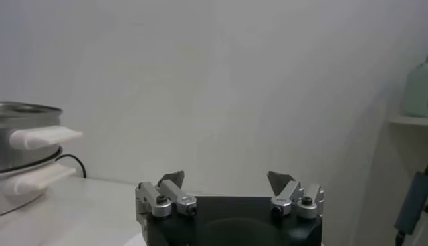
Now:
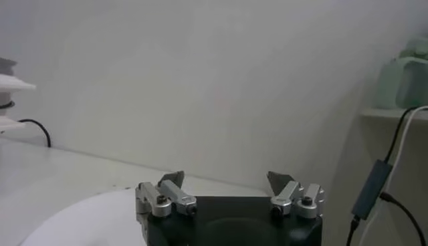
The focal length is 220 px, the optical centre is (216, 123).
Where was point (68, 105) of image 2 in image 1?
[99, 137]
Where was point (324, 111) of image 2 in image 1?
[349, 122]
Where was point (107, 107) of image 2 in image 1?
[135, 136]
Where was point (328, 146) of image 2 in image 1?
[357, 156]
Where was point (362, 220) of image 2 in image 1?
[407, 235]
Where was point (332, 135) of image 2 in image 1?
[360, 145]
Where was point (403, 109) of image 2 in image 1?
out of view
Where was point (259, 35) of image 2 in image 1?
[277, 53]
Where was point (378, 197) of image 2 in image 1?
[423, 210]
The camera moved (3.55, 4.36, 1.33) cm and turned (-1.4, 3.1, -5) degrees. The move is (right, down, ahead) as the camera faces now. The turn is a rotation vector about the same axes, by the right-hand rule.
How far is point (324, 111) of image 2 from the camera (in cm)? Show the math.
Match in image 1: (349, 122)
Lens distortion: small
Without the rotation = (349, 122) rotated by (1.4, -3.1, 5) degrees = (333, 127)
Parallax in y = 127 − 111 = 16 px
Pixels from centre = 127 − 123 = 4 px
Depth = (focal length × move down − pixels from centre × move ahead) ÷ parallax = (220 × 4.36 − 4 × 1.33) ÷ 16 = (959.2 − 5.32) ÷ 16 = 953.88 ÷ 16 = 59.6 cm
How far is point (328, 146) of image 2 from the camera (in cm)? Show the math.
Match in image 1: (357, 156)
Lens distortion: small
Without the rotation = (357, 156) rotated by (1.4, -3.1, 5) degrees = (337, 161)
Parallax in y = 161 − 146 = 15 px
Pixels from centre = 161 − 123 = 38 px
Depth = (focal length × move down − pixels from centre × move ahead) ÷ parallax = (220 × 4.36 − 38 × 1.33) ÷ 15 = (959.2 − 50.54) ÷ 15 = 908.66 ÷ 15 = 60.6 cm
